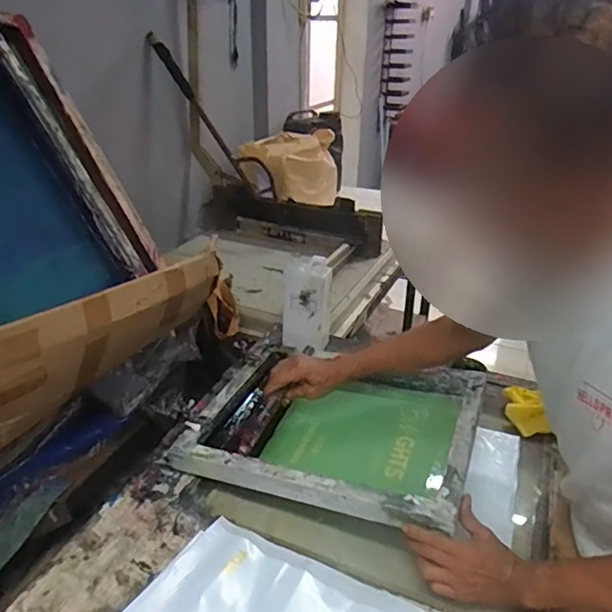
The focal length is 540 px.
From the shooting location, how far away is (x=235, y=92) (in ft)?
6.318

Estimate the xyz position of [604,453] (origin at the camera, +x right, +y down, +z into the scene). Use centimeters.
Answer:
(33.1, 16.3, 60.2)

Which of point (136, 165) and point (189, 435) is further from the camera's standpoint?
point (136, 165)

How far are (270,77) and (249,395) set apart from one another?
1.458 meters

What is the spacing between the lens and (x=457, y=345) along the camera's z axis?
947 millimetres

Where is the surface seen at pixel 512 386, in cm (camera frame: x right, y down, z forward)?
(40.1, 15.6, 105.3)

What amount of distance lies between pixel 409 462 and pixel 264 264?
0.886m

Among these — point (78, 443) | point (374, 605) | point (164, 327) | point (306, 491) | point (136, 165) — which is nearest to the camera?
point (374, 605)

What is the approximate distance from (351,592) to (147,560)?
0.282m

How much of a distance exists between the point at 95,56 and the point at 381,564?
4.486 feet

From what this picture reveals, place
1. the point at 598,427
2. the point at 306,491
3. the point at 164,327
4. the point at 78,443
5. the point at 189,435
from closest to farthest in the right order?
the point at 598,427 → the point at 306,491 → the point at 189,435 → the point at 164,327 → the point at 78,443

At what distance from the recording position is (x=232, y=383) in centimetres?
102.2

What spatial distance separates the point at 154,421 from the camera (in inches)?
45.89

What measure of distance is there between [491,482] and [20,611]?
0.691 metres

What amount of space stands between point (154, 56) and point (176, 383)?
0.952m

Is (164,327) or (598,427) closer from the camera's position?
(598,427)

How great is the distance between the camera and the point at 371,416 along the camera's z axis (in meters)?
0.951

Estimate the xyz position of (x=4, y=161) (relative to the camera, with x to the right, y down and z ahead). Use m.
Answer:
(-0.591, -0.284, 1.064)

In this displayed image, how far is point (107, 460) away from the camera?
1.122 m

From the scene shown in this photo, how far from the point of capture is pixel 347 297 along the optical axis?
4.782 ft

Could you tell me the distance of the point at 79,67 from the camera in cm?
137.5

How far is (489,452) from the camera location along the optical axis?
0.949 metres
